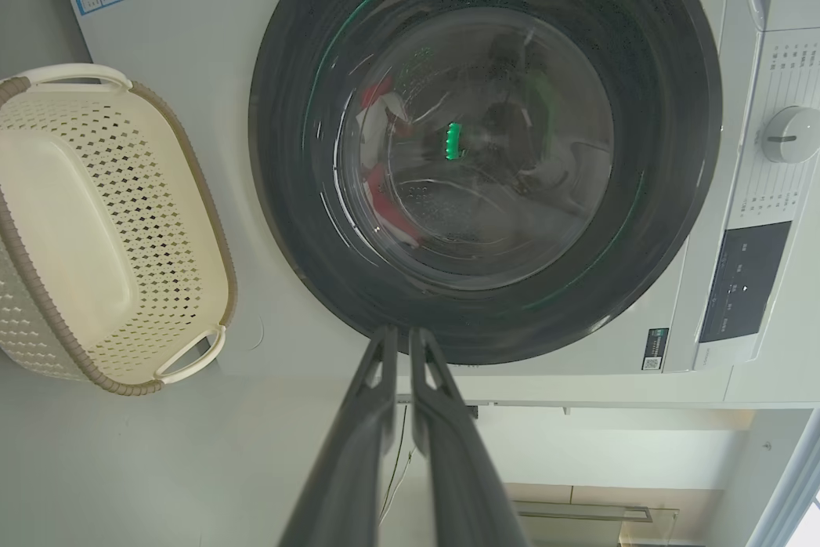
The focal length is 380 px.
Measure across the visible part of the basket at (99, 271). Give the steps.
True span ≈ 28.2 cm
Opposite edges: (3, 81), (159, 389)
Span in the image = √((159 - 3)² + (389 - 81)²) = 345 px
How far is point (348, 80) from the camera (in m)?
0.405
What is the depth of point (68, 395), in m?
0.418
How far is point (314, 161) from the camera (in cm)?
42.6
